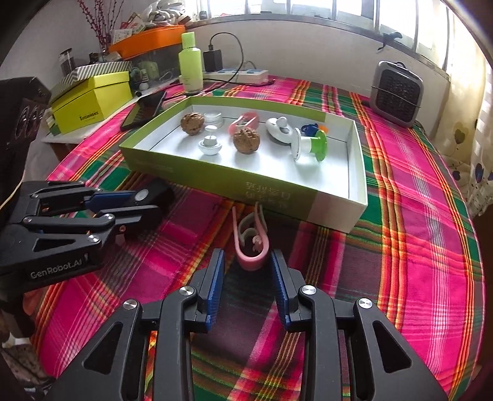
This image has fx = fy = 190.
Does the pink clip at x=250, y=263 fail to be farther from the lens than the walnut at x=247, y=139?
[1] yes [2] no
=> 1
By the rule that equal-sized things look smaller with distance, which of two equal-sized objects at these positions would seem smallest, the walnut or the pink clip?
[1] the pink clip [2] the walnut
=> 2
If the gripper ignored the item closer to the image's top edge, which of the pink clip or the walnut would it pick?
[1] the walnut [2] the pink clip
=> 2
